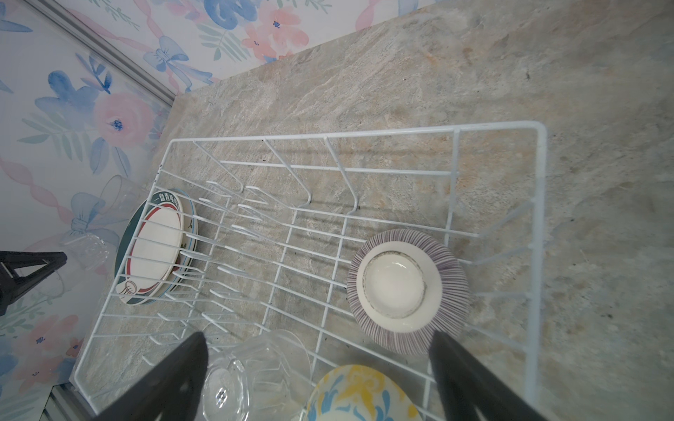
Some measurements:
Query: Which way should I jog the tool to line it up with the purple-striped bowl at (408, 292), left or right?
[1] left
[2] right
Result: [2] right
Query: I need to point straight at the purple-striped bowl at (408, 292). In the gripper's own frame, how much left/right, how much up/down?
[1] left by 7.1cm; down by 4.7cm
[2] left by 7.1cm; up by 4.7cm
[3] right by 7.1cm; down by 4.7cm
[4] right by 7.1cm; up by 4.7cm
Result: [3] right by 7.1cm; down by 4.7cm
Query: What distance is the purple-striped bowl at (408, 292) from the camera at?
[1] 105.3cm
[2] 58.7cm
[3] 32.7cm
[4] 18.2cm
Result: [4] 18.2cm
